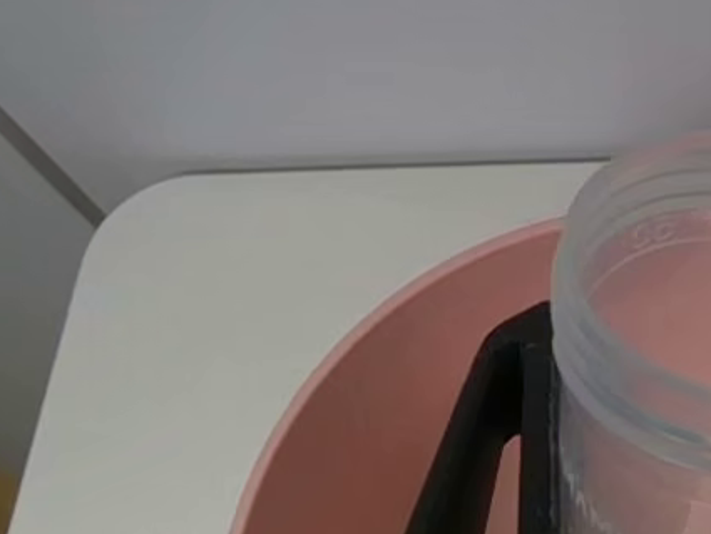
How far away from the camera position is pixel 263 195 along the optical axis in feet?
1.102

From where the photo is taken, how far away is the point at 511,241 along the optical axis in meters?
0.212

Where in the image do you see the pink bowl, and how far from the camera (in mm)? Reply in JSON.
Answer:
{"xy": [343, 531], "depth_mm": 221}

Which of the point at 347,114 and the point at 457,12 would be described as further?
the point at 347,114

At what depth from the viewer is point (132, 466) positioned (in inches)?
12.06

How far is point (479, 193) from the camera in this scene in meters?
0.311

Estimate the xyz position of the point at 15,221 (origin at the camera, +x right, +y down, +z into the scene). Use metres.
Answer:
(-0.114, -0.014, 0.415)

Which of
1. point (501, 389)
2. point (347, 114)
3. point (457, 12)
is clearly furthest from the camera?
point (347, 114)

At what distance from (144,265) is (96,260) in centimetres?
1.6

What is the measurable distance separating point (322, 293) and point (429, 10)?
0.088 metres

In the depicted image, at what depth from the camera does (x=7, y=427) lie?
816mm

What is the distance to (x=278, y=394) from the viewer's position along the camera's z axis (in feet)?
0.992

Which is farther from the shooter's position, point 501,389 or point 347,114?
point 347,114

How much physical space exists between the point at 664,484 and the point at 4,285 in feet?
1.409

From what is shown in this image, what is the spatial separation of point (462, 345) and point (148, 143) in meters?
0.149

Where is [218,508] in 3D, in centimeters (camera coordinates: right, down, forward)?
(-3.4, 6.4, 29.3)

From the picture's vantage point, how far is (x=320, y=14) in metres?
0.273

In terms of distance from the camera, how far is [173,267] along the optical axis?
1.095 ft
